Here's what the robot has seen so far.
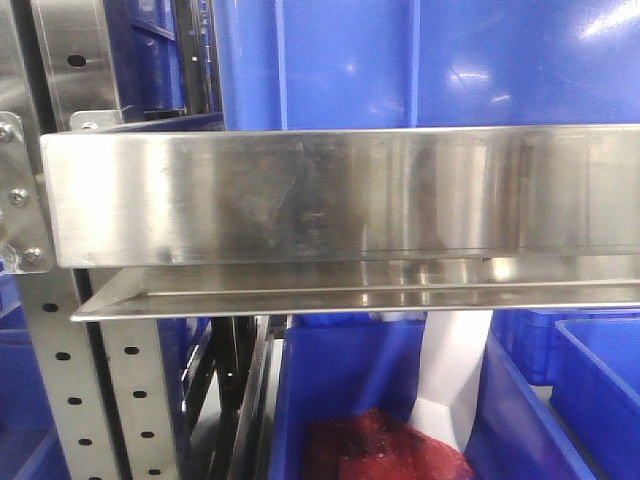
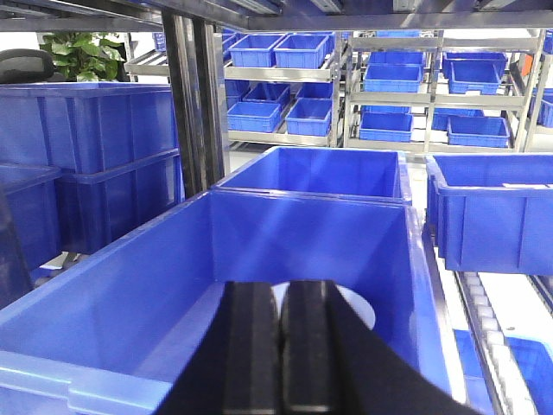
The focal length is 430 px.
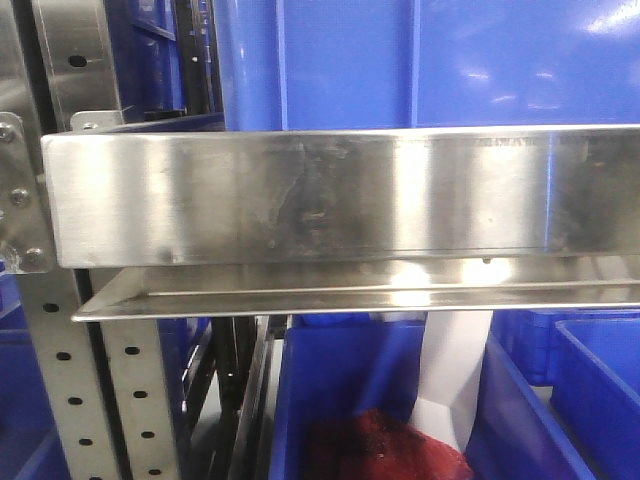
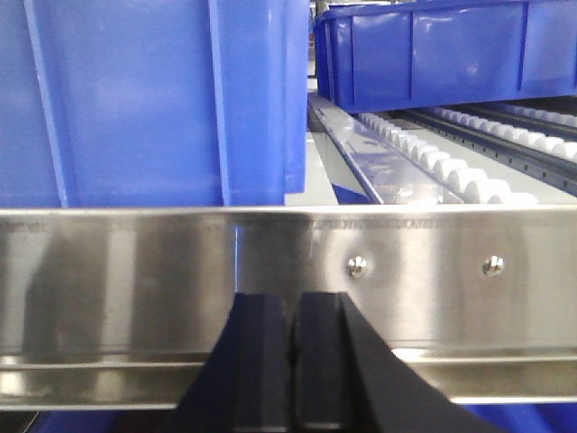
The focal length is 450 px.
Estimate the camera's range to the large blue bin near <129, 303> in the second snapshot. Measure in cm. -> 50.8
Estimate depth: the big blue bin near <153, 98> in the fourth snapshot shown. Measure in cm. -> 20.4
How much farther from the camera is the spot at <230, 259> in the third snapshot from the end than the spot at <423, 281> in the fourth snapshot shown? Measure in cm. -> 53.3
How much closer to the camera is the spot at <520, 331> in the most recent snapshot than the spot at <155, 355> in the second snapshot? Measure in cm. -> 33.8
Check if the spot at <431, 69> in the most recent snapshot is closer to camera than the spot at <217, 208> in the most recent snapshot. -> No.
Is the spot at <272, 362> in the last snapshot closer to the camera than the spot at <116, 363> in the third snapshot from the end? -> Yes.
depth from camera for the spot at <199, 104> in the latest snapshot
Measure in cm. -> 20.6
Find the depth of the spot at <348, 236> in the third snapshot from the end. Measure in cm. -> 67.6
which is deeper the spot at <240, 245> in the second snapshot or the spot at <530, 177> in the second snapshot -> spot at <530, 177> in the second snapshot
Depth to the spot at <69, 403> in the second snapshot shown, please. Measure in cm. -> 28.7
